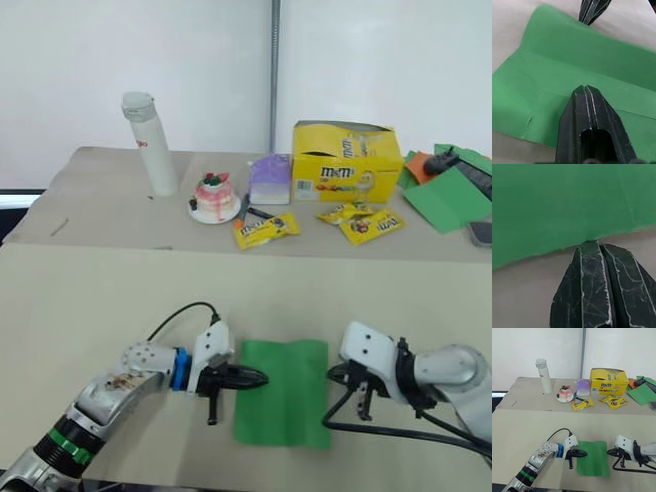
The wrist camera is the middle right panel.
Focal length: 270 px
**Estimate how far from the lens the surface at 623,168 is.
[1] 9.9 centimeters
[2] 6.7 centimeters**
1

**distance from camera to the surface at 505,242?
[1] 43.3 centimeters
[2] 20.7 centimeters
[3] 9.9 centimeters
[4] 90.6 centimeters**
3

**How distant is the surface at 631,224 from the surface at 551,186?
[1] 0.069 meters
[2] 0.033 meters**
2

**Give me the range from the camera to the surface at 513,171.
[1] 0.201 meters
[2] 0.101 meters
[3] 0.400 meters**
2

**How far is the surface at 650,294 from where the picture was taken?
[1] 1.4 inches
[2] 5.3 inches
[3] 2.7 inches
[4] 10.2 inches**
3

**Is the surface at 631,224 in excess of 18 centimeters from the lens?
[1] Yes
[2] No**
2

